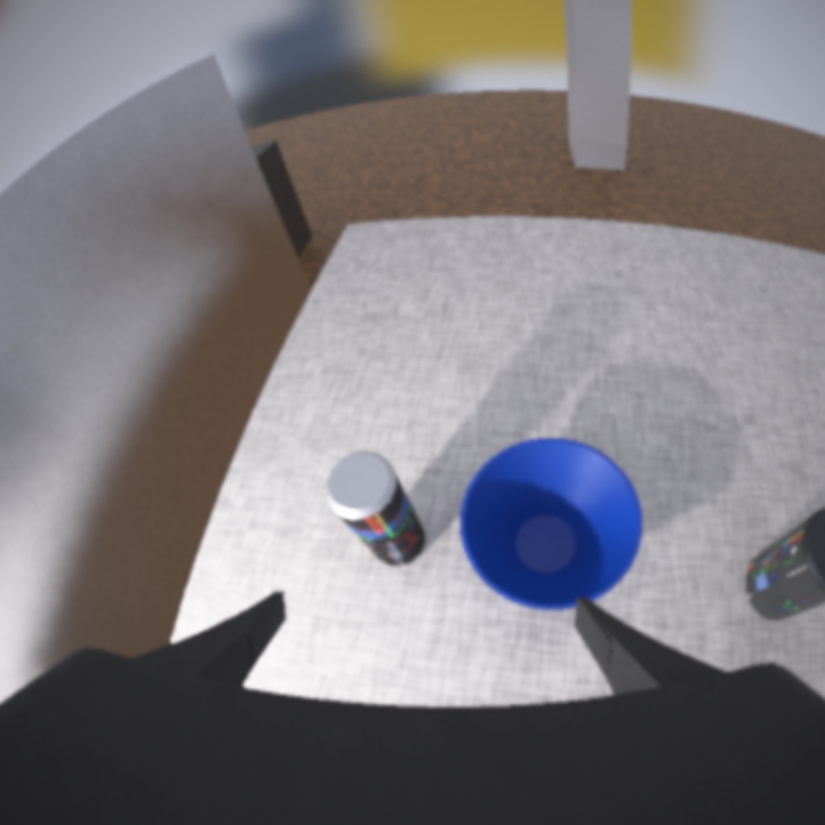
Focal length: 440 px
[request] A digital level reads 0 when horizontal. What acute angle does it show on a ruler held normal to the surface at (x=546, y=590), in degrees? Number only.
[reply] 33
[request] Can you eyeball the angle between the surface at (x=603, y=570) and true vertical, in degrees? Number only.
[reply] 33
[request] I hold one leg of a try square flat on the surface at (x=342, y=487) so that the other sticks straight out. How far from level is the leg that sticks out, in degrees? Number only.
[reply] 89
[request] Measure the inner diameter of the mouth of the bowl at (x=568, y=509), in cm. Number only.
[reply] 14.0
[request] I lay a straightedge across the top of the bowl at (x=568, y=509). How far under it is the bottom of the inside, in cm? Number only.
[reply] 6.6
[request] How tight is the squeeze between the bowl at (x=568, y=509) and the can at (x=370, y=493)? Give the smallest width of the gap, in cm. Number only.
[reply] 3.9
